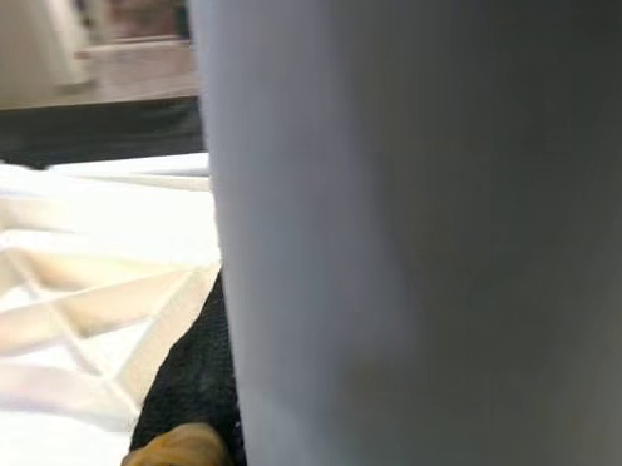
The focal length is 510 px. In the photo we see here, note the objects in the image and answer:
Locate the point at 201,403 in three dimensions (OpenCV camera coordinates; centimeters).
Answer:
(-1.4, 2.3, 6.9)

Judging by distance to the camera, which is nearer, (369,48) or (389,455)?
(369,48)

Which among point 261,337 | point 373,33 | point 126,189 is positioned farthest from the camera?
point 126,189

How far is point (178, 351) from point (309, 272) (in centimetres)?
3.5

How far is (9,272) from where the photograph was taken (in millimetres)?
343

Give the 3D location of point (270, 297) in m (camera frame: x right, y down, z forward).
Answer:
(-0.004, 0.007, 0.054)

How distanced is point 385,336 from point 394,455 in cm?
1.7

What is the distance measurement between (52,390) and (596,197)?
0.878ft

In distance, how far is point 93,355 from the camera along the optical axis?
27.2cm

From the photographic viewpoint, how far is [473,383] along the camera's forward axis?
0.169 feet

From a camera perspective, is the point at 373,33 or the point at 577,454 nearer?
the point at 373,33

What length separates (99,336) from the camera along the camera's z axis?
11.35 inches

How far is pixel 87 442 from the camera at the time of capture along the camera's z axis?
0.227 metres

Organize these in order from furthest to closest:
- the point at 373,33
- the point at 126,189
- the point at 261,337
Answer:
the point at 126,189 > the point at 261,337 > the point at 373,33

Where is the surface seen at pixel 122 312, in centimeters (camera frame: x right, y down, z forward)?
(-11.0, 4.6, 30.4)

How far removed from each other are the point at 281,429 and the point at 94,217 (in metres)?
0.366

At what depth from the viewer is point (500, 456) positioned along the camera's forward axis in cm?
5.8

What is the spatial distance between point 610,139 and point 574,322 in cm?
1.8

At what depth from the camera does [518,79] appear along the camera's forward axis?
0.037m

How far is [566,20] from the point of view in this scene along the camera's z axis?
35mm

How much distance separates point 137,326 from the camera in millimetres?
297

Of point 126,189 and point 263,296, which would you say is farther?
point 126,189
